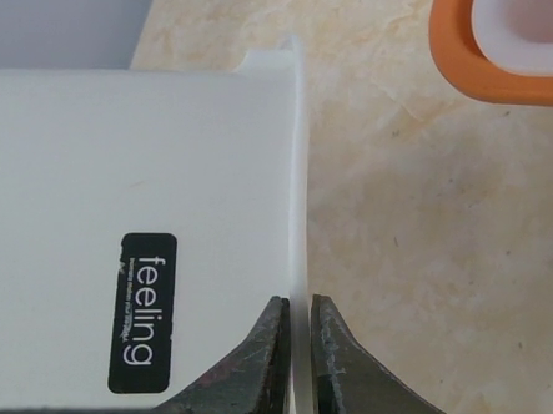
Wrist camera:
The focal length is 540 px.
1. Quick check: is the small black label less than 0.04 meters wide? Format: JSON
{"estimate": true}
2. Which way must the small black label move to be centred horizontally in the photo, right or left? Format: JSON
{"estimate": "right"}
